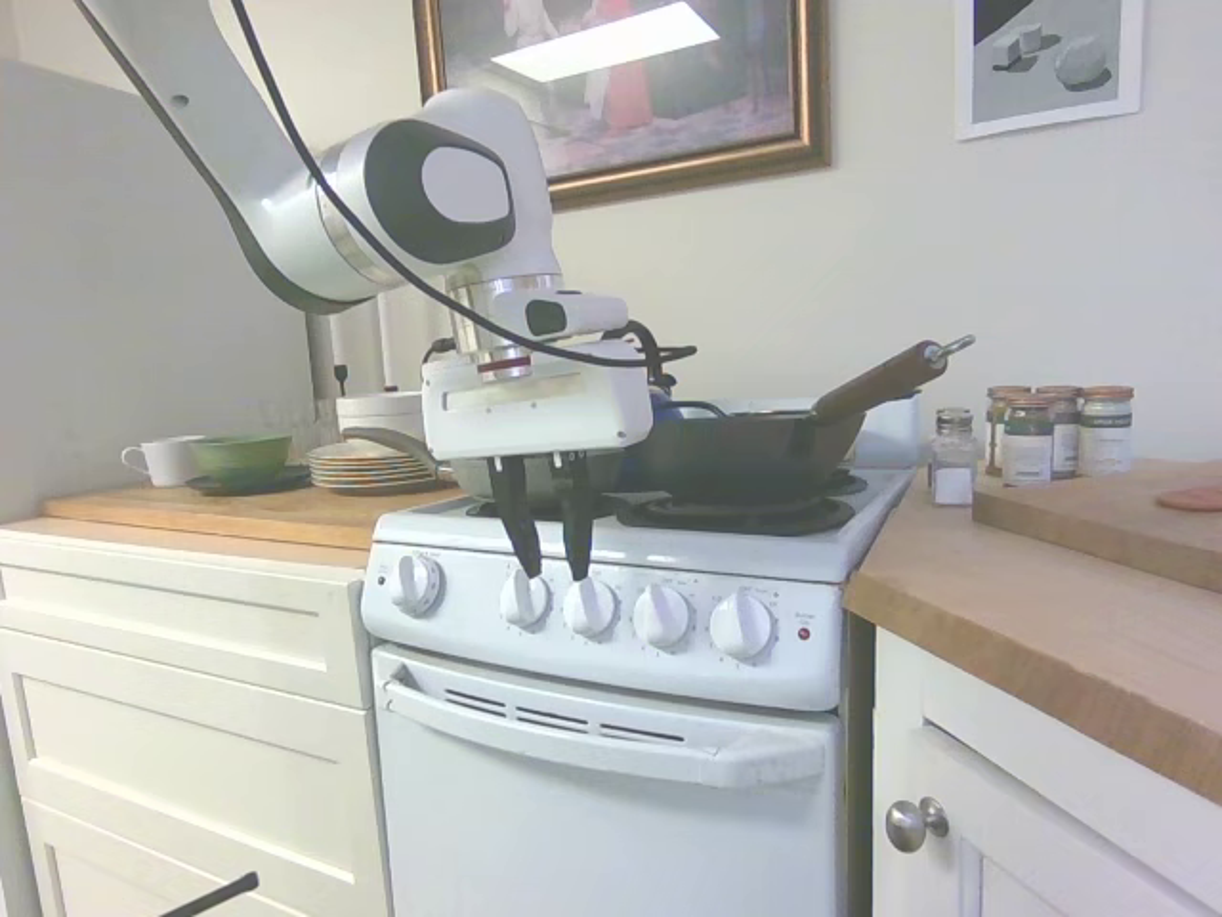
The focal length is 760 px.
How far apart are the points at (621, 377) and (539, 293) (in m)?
0.086
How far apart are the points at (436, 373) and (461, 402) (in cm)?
3.1
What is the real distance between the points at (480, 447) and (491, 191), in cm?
19.5
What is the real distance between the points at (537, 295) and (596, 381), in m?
0.076
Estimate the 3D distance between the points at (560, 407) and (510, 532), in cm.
11.9
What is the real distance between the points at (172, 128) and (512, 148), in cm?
20.8
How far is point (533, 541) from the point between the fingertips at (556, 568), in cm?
3.0
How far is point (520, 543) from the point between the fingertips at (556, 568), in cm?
3.4
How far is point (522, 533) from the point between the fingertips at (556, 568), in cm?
3.8
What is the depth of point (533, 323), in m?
0.512
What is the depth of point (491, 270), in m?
0.517
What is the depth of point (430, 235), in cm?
44.6
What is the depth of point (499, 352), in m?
0.540
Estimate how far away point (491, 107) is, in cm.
51.1
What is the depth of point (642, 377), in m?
0.527
